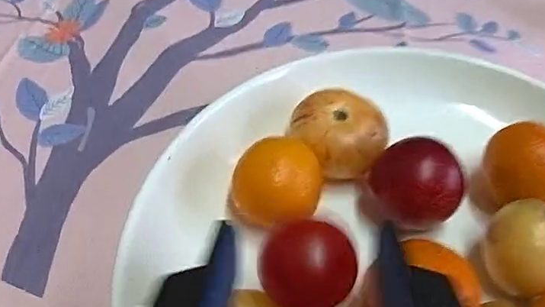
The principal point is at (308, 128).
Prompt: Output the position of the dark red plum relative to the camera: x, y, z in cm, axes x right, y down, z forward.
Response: 4.4, 2.4, 17.8

